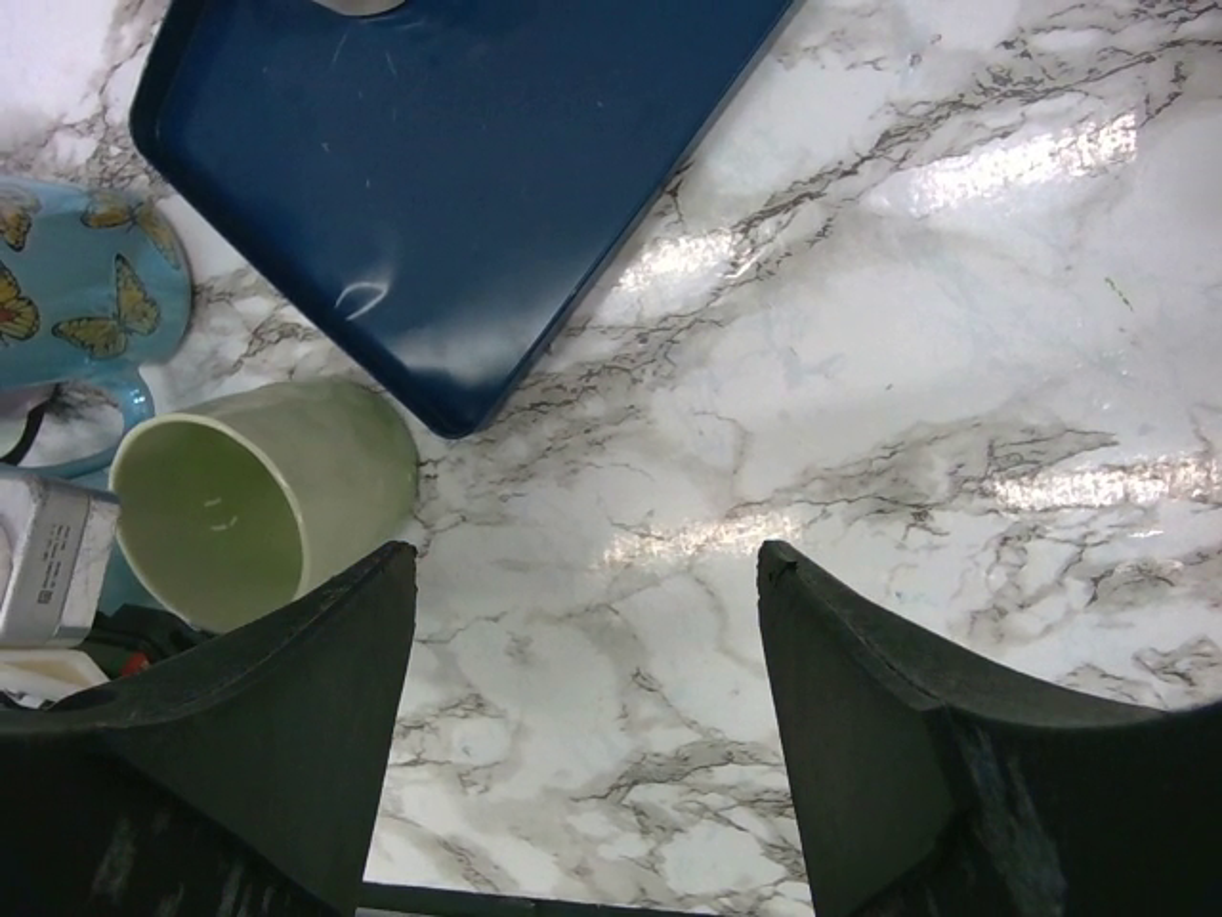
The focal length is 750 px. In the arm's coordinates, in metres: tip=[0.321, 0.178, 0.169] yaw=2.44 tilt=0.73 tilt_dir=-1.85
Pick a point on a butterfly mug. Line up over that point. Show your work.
Butterfly mug: at (96, 281)
Going straight down, the gripper lands at: (737, 432)
Offset right in the image ≈ -0.258 m
Offset up in the image ≈ 0.062 m
Image right, in the arm's axes = (cos(yaw), sin(yaw)) = (cos(2.44), sin(2.44)) = (-0.764, 0.645)
Image up, in the arm's axes = (-sin(yaw), cos(yaw)) = (-0.645, -0.764)
Move = offset right × image right + offset up × image up = -0.258 × (-0.764, 0.645) + 0.062 × (-0.645, -0.764) = (0.157, -0.214) m
New position = tip + move = (0.321, 0.178) + (0.157, -0.214) = (0.478, -0.036) m
Distance to move = √(0.157² + (-0.214)²) = 0.265 m
Lined up before the move (within 0.02 m)? 0.265 ≥ 0.02, so no
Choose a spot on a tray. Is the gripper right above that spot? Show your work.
Tray: at (434, 167)
Going straight down, the gripper lands at: (737, 432)
Offset right in the image ≈ -0.124 m
Offset up in the image ≈ 0.105 m
Image right, in the arm's axes = (cos(yaw), sin(yaw)) = (cos(2.44), sin(2.44)) = (-0.764, 0.645)
Image up, in the arm's axes = (-sin(yaw), cos(yaw)) = (-0.645, -0.764)
Move = offset right × image right + offset up × image up = -0.124 × (-0.764, 0.645) + 0.105 × (-0.645, -0.764) = (0.027, -0.160) m
New position = tip + move = (0.321, 0.178) + (0.027, -0.160) = (0.348, 0.018) m
Distance to move = √(0.027² + (-0.160)²) = 0.162 m
Lined up (within 0.02 m)? 0.162 ≥ 0.02, so no
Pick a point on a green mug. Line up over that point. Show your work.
Green mug: at (260, 491)
Going straight down, the gripper lands at: (737, 432)
Offset right in the image ≈ -0.204 m
Offset up in the image ≈ -0.030 m
Image right, in the arm's axes = (cos(yaw), sin(yaw)) = (cos(2.44), sin(2.44)) = (-0.764, 0.645)
Image up, in the arm's axes = (-sin(yaw), cos(yaw)) = (-0.645, -0.764)
Move = offset right × image right + offset up × image up = -0.204 × (-0.764, 0.645) + (-0.030) × (-0.645, -0.764) = (0.175, -0.109) m
New position = tip + move = (0.321, 0.178) + (0.175, -0.109) = (0.496, 0.069) m
Distance to move = √(0.175² + (-0.109)²) = 0.206 m
Lined up before the move (within 0.02 m)? 0.206 ≥ 0.02, so no
